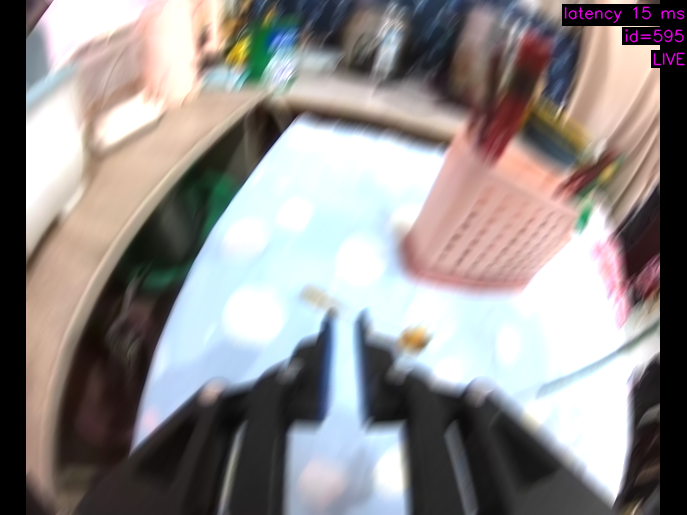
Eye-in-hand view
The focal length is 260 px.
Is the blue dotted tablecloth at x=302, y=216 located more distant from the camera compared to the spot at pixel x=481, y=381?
yes
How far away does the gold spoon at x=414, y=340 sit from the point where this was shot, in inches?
roughly 8.3 inches
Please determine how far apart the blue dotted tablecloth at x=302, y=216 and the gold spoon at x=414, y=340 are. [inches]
roughly 6.8 inches
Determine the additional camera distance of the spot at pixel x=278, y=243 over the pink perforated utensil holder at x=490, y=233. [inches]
roughly 2.3 inches
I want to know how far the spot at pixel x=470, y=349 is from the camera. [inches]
roughly 8.5 inches
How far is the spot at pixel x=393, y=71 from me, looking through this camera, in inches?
roughly 25.4 inches
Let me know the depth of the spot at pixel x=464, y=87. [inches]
roughly 22.9 inches
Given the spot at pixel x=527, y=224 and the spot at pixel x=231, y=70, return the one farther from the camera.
the spot at pixel x=231, y=70
